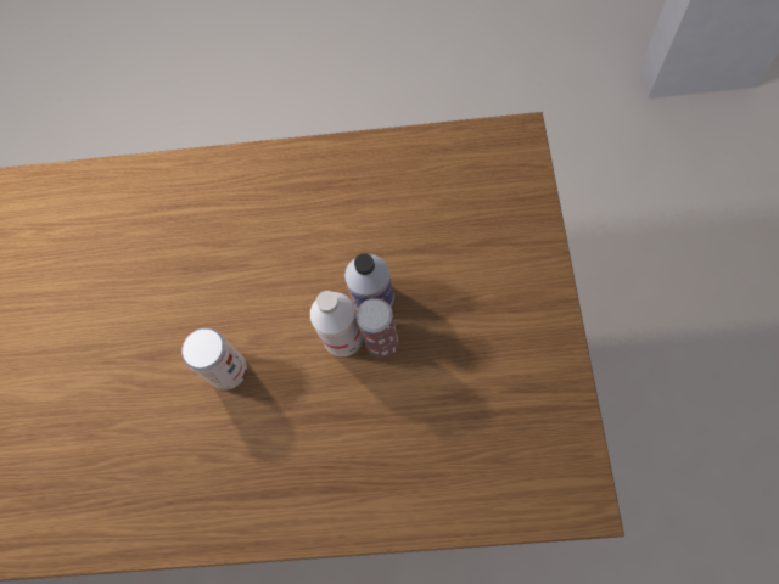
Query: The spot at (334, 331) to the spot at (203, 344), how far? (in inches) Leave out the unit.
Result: 7.6
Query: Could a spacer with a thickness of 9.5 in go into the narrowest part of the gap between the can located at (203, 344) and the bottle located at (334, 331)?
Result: No
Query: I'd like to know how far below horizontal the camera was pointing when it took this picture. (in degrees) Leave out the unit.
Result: 67
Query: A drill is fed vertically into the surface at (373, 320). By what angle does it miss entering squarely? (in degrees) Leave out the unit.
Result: 0
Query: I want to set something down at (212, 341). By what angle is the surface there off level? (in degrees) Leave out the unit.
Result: 1
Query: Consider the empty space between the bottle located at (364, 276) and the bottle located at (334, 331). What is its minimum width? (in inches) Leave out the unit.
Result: 0.6
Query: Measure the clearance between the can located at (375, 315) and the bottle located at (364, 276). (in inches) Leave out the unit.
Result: 0.8
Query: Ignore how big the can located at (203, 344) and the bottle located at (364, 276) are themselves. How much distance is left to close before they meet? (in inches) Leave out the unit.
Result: 7.9
